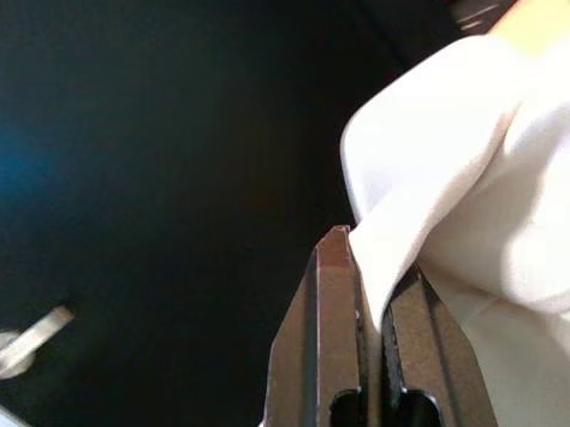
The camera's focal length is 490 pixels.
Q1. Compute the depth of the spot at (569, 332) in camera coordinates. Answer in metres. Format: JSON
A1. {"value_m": 0.086}

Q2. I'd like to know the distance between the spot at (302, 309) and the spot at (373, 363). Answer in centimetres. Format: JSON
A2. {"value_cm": 1.9}

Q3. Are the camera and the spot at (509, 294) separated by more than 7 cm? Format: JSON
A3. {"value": true}

